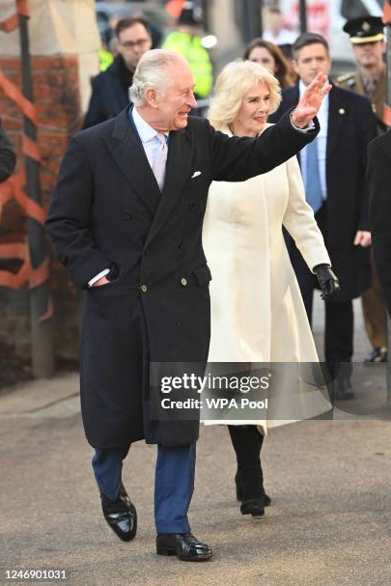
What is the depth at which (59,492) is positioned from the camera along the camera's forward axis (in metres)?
12.8

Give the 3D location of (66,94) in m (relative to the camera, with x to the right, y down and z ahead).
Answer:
(-0.79, -1.22, 17.75)

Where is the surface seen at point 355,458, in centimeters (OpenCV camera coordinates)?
(75, 77, 1349)

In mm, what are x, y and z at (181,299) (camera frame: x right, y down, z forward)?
(-50, 25, 10773)

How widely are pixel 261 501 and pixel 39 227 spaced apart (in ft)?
19.5

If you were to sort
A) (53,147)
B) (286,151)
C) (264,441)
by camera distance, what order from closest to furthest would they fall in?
(286,151), (264,441), (53,147)

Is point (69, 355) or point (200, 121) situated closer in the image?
point (200, 121)

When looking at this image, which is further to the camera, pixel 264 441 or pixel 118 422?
pixel 264 441

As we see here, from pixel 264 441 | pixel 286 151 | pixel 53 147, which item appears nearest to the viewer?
pixel 286 151

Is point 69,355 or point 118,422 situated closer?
point 118,422

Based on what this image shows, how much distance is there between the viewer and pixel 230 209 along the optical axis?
12148 mm

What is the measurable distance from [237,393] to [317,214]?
4.15 meters

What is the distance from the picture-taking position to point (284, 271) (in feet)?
40.4

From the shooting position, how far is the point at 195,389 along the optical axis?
1093 centimetres

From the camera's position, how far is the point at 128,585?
10188mm

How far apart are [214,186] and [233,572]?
92.7 inches

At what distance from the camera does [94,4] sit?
1875 cm

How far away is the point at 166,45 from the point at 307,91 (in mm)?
23313

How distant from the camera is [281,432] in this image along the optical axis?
14.7m

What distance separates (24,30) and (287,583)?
7.61 m

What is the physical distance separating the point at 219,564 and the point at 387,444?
3.39 metres

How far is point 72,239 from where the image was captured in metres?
10.7

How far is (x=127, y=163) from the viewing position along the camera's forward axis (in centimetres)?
1066
